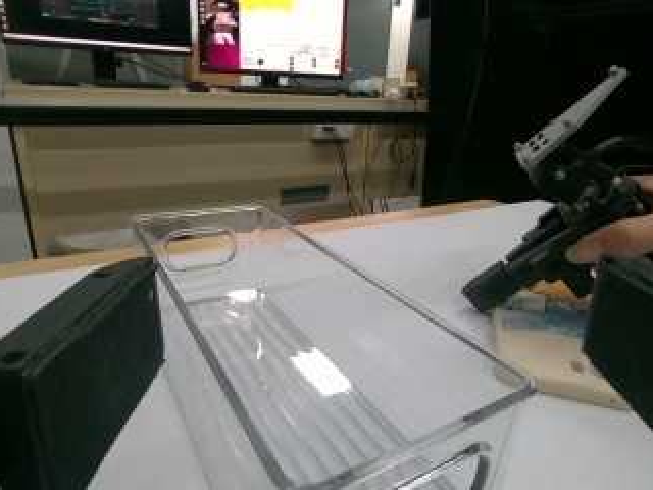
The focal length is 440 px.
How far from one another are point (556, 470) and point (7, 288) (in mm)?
404

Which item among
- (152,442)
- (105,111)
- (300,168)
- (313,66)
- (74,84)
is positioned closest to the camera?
(152,442)

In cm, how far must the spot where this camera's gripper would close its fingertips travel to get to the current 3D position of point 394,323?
12.4

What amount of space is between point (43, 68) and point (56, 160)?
31.63 inches

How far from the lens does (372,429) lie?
0.750 feet

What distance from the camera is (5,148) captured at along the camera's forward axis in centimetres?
116.7

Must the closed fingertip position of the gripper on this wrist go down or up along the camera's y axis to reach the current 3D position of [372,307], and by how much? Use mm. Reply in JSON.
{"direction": "down", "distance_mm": 27}

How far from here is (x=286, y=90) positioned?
184.1 centimetres

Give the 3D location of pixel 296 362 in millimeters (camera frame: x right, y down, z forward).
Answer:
(-19, 74, 279)

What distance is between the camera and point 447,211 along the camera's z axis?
28.67 inches

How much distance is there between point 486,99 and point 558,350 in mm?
1469

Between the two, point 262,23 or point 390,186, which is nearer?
point 262,23

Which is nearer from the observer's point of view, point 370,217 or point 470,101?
point 370,217

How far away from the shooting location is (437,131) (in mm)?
1619

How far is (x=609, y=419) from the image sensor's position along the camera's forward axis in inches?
9.71

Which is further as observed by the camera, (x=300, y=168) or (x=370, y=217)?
(x=300, y=168)

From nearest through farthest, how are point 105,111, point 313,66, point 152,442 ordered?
point 152,442
point 105,111
point 313,66

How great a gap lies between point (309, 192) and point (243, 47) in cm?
64.8

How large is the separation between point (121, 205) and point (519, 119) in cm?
139.4

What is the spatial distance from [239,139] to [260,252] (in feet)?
4.176

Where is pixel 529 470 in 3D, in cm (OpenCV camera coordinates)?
(9.7, 10.8, 21.1)

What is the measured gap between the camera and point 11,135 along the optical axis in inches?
46.45

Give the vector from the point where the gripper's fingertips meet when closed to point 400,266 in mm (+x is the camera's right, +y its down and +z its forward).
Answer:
(66, 14, 333)

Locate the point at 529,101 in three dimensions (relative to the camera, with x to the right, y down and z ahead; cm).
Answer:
(71.0, -50.3, 154.1)

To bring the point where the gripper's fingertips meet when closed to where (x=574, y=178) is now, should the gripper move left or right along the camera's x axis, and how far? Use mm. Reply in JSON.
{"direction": "right", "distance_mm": 150}

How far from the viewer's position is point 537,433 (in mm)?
234

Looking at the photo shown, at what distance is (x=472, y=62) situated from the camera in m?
1.522
